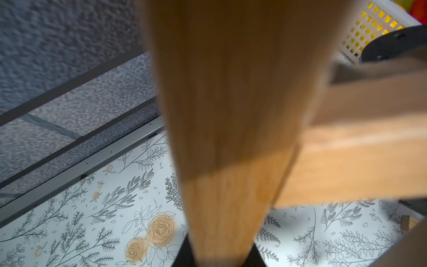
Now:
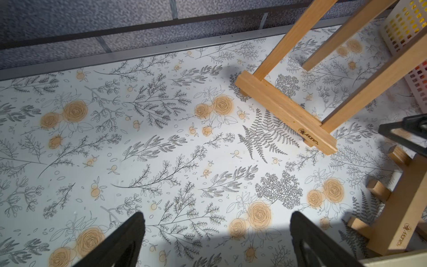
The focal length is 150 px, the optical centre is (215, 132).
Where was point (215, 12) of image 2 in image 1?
[127, 110]
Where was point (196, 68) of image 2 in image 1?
[120, 187]
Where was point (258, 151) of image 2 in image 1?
out of view
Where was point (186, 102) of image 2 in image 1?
[113, 244]
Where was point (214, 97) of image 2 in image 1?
[149, 222]
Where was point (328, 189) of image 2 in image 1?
out of view
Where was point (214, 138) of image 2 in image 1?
out of view
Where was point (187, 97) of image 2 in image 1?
[113, 236]
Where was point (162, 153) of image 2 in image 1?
out of view
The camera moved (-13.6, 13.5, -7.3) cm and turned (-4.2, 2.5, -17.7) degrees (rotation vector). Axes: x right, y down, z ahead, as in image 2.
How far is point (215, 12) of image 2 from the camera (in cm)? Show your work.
Same point in image 1: (127, 110)
Lens distortion: small, but non-square pixels can throw off triangulation
Depth by eye ≈ 31.0 cm
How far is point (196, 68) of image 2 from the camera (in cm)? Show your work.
Same point in image 1: (120, 187)
Lens distortion: small, but non-square pixels can throw off triangulation
Depth by eye ≈ 30.7 cm
